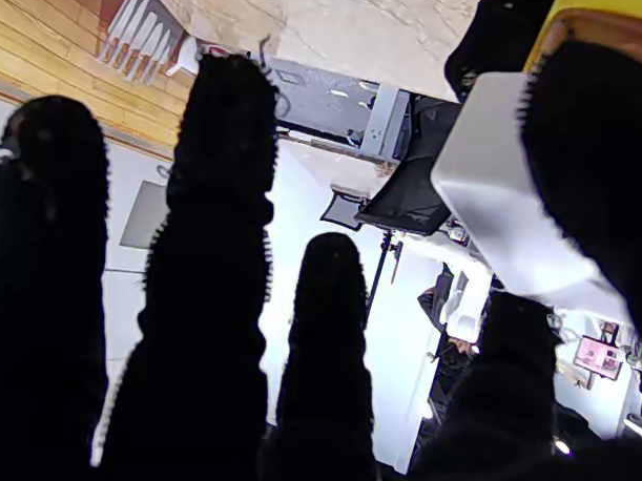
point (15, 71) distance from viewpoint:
26 in
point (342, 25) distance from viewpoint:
29 in
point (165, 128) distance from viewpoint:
41 in
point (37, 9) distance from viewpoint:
27 in
